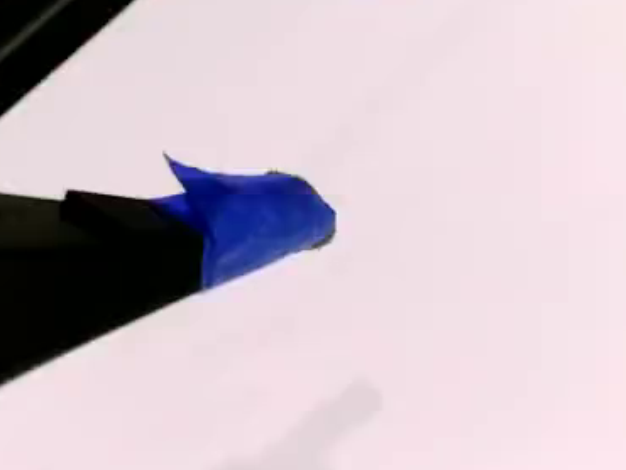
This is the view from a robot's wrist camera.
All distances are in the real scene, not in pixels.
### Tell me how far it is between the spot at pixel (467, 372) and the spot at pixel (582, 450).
0.042 metres

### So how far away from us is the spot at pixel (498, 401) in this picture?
0.187 metres

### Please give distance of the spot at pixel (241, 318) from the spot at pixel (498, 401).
0.123 metres

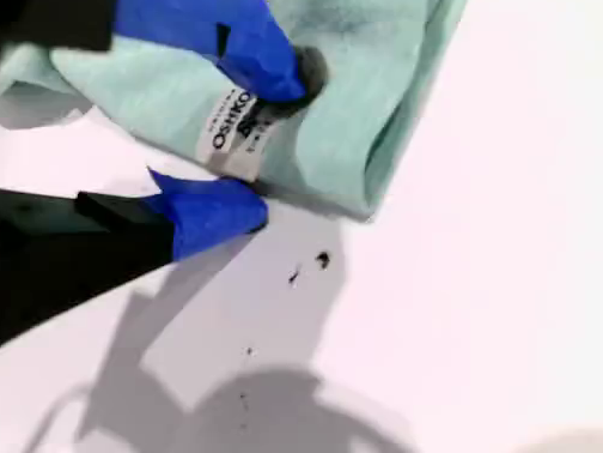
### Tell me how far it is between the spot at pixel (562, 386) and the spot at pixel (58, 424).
0.110 metres

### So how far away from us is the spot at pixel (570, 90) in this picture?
0.092 metres

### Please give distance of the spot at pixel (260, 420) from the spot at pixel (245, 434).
0.004 metres

